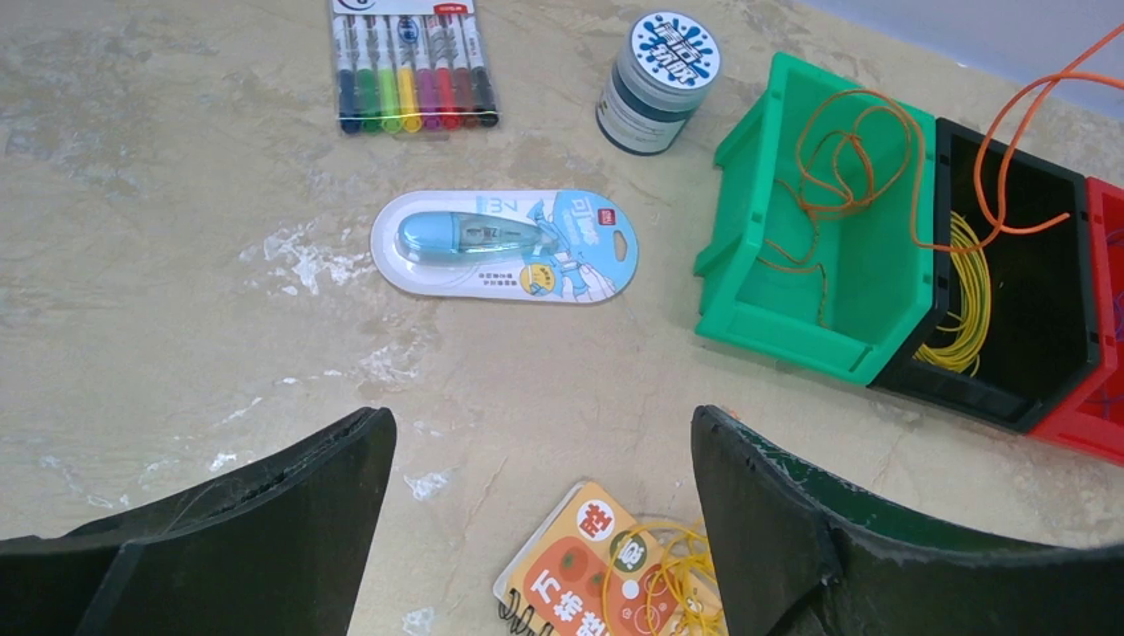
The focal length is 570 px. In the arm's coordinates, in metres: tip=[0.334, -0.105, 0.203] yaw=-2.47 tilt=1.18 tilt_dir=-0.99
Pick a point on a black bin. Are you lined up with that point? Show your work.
Black bin: at (1039, 354)
Spot straight below the gripper: (479, 476)
Offset right in the picture: about 0.360 m
Offset up in the picture: about 0.082 m
Picture right, in the arm's axes = (cos(yaw), sin(yaw)) = (cos(-2.47), sin(-2.47)) = (-0.783, -0.622)
Picture up, in the arm's axes = (-sin(yaw), cos(yaw)) = (0.622, -0.783)
Move = offset right * picture right + offset up * picture up = 0.360 * (-0.783, -0.622) + 0.082 * (0.622, -0.783) = (-0.231, -0.288) m
Goal = tip + move = (0.334, -0.105) + (-0.231, -0.288) = (0.103, -0.393) m
Distance to move = sqrt((-0.231)^2 + (-0.288)^2) = 0.369 m
Lined up (within 0.02 m)? 0.369 >= 0.02, so no
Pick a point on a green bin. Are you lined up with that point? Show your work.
Green bin: at (856, 245)
Spot straight below the gripper: (479, 476)
Offset right in the picture: about 0.250 m
Offset up in the picture: about 0.159 m
Picture right, in the arm's axes = (cos(yaw), sin(yaw)) = (cos(-2.47), sin(-2.47)) = (-0.783, -0.622)
Picture up, in the arm's axes = (-sin(yaw), cos(yaw)) = (0.622, -0.783)
Move = offset right * picture right + offset up * picture up = 0.250 * (-0.783, -0.622) + 0.159 * (0.622, -0.783) = (-0.097, -0.280) m
Goal = tip + move = (0.334, -0.105) + (-0.097, -0.280) = (0.237, -0.385) m
Distance to move = sqrt((-0.097)^2 + (-0.280)^2) = 0.296 m
Lined up (within 0.02 m)? 0.296 >= 0.02, so no
